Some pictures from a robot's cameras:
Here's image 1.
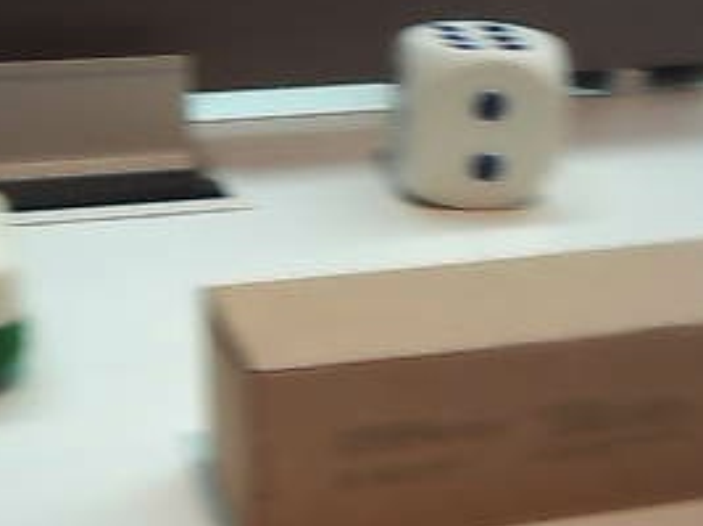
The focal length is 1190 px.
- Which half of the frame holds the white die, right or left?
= right
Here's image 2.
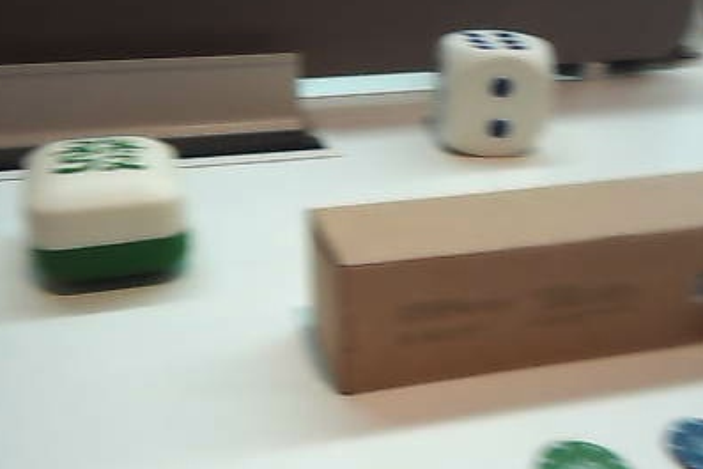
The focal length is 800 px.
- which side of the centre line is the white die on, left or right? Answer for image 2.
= right
